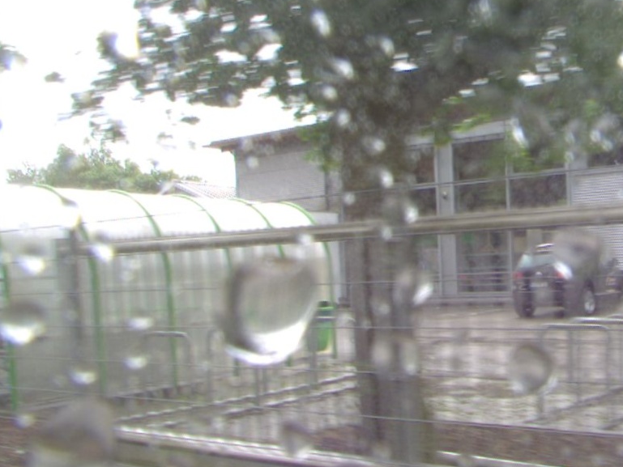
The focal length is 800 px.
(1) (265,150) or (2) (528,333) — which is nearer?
(2) (528,333)

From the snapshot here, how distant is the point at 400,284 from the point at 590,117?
2063mm

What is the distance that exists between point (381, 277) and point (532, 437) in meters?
2.51

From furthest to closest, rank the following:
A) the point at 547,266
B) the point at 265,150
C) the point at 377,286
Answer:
the point at 265,150, the point at 377,286, the point at 547,266

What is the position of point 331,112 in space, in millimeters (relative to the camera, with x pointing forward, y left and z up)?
(4540, -134, 642)

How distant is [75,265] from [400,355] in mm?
2563

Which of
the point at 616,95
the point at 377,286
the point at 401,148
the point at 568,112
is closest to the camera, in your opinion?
the point at 616,95

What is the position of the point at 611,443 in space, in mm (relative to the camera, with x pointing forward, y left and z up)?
(5370, -2151, -1452)

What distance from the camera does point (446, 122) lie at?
5893 mm

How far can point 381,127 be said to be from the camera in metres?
4.38

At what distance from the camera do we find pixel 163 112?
5.68 m

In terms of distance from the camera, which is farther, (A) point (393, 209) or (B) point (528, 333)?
(A) point (393, 209)

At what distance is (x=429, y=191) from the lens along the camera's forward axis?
3.53 metres

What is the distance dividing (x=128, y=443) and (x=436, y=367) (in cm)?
250

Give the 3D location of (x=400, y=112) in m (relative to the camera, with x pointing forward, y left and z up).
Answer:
(4.41, -0.50, 0.64)

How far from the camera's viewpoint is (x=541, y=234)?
10.6ft

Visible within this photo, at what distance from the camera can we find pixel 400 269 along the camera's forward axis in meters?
3.54

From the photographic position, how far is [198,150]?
5.86m

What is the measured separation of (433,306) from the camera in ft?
11.2

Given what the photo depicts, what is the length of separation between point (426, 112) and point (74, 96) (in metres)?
1.87

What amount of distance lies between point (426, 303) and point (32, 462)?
138 inches

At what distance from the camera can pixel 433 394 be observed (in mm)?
3633
